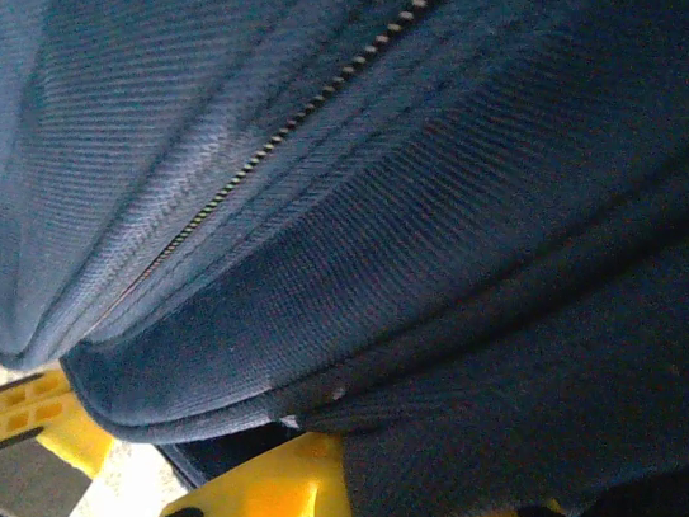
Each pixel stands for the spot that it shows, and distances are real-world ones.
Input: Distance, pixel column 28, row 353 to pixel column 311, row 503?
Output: Roughly 10.9 centimetres.
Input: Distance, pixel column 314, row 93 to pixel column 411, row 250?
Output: Roughly 2.5 centimetres.
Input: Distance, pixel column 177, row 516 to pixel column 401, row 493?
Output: Roughly 2.9 centimetres.
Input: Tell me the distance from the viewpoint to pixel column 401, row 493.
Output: Roughly 6.5 centimetres.
